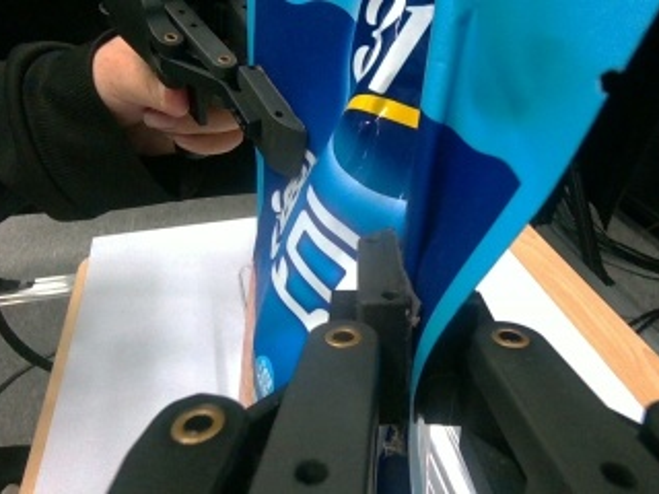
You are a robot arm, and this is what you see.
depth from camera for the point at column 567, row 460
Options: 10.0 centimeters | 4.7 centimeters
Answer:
4.7 centimeters
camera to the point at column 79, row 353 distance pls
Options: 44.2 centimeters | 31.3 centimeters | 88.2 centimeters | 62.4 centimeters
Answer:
44.2 centimeters
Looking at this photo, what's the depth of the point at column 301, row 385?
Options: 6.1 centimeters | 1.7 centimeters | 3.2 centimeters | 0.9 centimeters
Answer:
6.1 centimeters
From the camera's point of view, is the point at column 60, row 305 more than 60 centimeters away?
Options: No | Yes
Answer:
Yes
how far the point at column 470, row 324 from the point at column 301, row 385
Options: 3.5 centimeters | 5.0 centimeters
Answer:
3.5 centimeters
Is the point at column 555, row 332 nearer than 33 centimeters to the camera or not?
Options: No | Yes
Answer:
No
